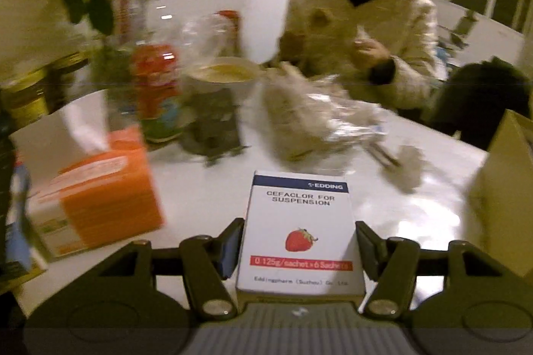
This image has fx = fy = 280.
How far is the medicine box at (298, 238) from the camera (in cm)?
12.8
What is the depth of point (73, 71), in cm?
29.0
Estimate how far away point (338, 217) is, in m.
0.134
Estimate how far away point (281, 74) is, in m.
0.448
